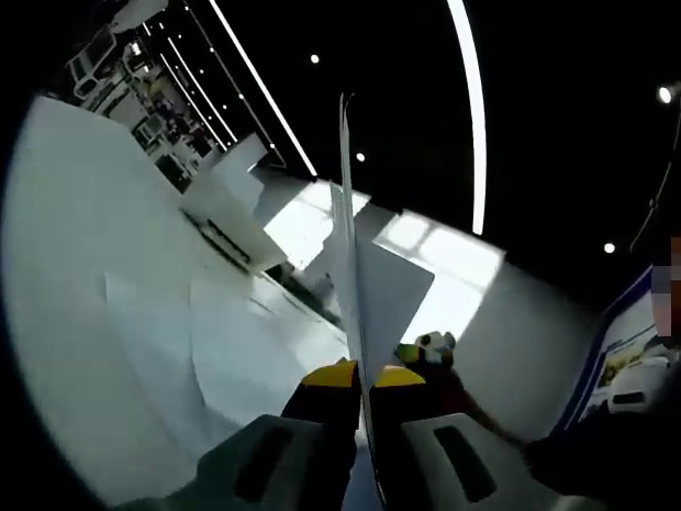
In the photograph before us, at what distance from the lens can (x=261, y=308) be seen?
0.523 metres

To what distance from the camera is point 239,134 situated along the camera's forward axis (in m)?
5.269

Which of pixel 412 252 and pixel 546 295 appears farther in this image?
pixel 412 252

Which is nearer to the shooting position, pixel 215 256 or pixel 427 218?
pixel 215 256

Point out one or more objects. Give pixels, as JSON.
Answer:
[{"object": "table", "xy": [86, 276]}]

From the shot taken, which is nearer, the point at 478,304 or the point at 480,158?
the point at 480,158

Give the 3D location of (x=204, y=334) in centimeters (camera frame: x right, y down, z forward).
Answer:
(-14.5, 8.3, 20.5)

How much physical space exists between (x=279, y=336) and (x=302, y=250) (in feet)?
11.157

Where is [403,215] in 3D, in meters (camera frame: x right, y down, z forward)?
(0.977, -0.616, 3.478)

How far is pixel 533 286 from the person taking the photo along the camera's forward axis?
2.055 m

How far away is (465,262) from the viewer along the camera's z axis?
2.637 m

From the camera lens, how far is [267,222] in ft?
15.366

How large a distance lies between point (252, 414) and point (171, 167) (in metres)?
3.146

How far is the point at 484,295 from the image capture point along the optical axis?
2.281 meters

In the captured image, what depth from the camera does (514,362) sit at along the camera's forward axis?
1.696m

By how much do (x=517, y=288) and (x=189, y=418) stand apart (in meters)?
3.003

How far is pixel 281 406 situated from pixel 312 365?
23.2 cm

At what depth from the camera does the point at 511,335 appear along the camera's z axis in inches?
73.94
